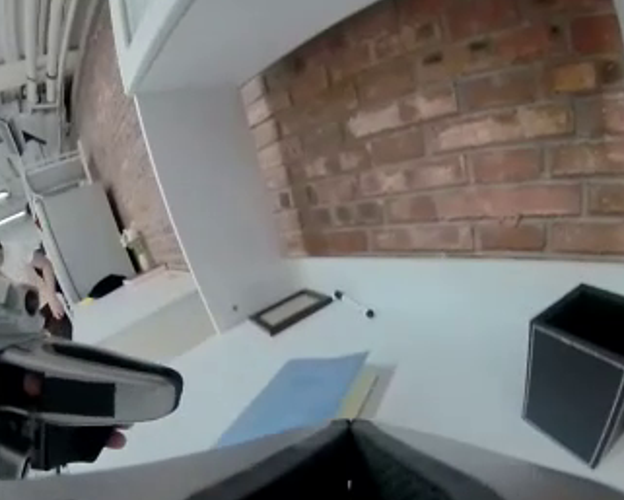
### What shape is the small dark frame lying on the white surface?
The small dark frame is rectangular.

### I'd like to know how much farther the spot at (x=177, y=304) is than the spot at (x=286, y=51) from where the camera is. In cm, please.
55.8

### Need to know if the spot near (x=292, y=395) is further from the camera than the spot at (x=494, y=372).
yes

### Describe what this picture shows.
A wide-angle view from a gripper camera shows a white desk against a brick wall, with a dark frame, a marker-like item, blue and yellow flat items and a black open-topped box on it.

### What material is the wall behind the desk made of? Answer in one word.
Brick

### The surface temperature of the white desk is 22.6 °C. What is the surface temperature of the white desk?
22.6 °C

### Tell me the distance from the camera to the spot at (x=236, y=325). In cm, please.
64.0

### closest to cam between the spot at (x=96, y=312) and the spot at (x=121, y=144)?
spot at (x=96, y=312)

